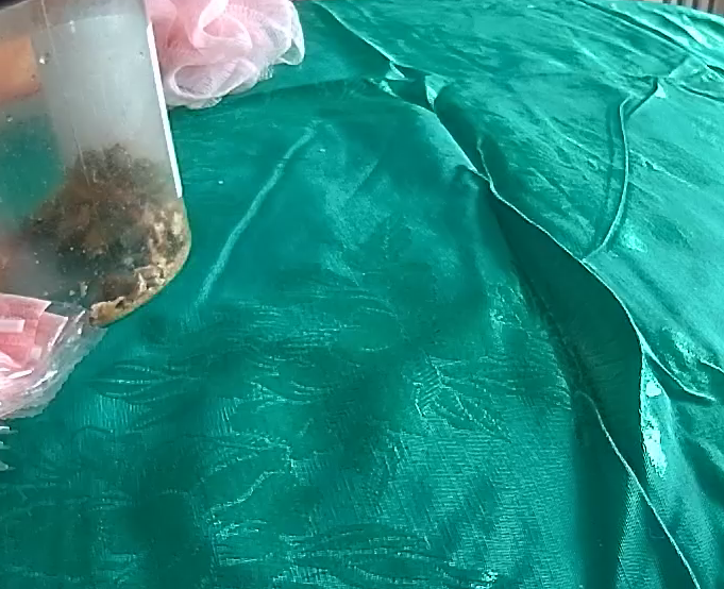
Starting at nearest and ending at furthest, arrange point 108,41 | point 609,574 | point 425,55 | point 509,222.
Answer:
point 609,574 < point 108,41 < point 509,222 < point 425,55

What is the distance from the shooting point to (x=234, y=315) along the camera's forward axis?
0.19 metres

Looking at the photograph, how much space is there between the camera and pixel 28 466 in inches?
5.86

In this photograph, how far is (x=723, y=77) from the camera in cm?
40.8

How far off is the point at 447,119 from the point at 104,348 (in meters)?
0.19

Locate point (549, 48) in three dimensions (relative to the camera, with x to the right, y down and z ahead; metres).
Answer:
(0.123, -0.175, 0.415)

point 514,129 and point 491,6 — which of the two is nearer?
point 514,129

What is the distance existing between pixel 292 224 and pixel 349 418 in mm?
94

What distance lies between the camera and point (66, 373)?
174 millimetres

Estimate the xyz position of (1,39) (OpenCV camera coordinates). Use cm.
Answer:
(-8.7, -7.0, 13.7)

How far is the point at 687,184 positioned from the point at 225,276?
19.7cm

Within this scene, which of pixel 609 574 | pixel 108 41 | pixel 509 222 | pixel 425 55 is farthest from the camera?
pixel 425 55

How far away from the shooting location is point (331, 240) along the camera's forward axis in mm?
220

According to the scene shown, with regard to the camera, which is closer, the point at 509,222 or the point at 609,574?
the point at 609,574

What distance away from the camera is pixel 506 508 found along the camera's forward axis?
0.441 feet

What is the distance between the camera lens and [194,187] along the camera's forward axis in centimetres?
25.8

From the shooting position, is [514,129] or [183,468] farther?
[514,129]

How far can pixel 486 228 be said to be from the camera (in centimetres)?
22.3

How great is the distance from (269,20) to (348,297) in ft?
0.65

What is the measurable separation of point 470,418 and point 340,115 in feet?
0.64

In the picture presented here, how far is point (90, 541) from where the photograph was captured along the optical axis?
0.13m

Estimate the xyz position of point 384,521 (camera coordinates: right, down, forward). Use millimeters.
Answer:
(5, 48, 133)

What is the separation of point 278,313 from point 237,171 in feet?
0.32
